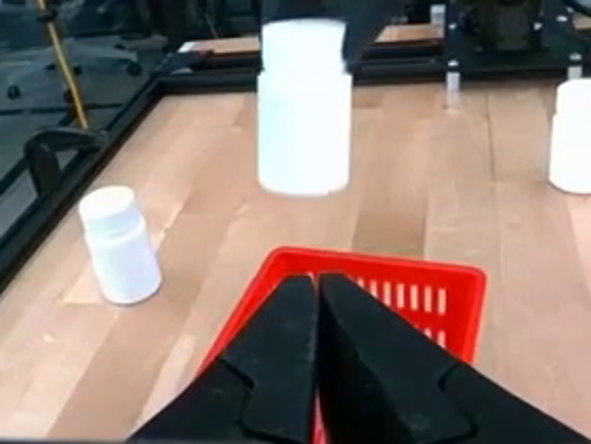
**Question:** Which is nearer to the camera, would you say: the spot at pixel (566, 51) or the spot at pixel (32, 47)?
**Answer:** the spot at pixel (566, 51)

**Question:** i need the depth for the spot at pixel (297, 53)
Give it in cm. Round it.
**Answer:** 28 centimetres

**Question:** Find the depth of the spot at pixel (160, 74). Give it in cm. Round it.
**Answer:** 77 centimetres

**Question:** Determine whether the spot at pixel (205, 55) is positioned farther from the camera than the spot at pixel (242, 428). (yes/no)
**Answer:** yes

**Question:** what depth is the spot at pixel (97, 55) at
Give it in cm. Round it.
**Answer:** 334 centimetres

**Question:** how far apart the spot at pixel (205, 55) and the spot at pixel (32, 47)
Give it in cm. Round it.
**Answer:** 306 centimetres

